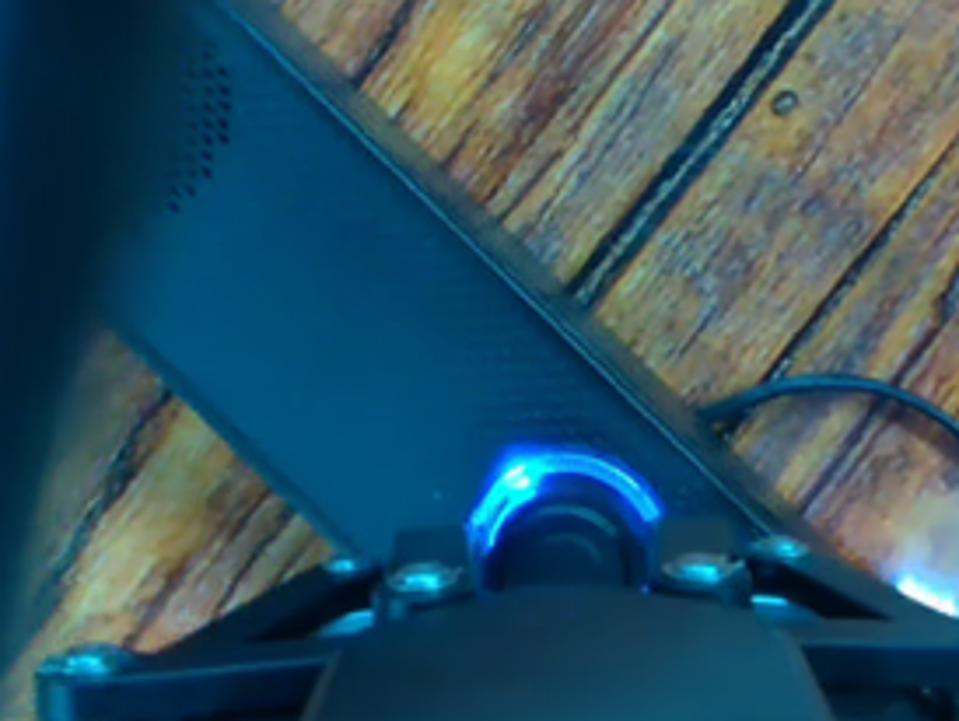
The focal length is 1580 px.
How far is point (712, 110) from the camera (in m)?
0.346
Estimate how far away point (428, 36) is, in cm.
34.7
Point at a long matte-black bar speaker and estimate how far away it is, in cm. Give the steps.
Pixel: (369, 337)
Edge pixels: (275, 483), (510, 238)
Span in the image = √((510 - 275)² + (483 - 238)²) = 339 px
Physical span ≈ 6.2 cm
Distance from the camera = focal length × physical span / span in the image = 1580 × 6.2 / 339 = 28.9 cm
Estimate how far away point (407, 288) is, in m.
0.286
